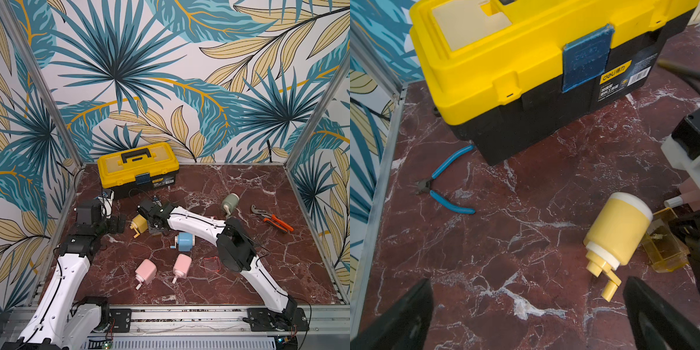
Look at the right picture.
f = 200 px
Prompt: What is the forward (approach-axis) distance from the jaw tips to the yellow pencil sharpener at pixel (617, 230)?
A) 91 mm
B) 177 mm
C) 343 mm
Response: A)

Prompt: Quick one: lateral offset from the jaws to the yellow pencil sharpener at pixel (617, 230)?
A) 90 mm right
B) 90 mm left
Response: A)

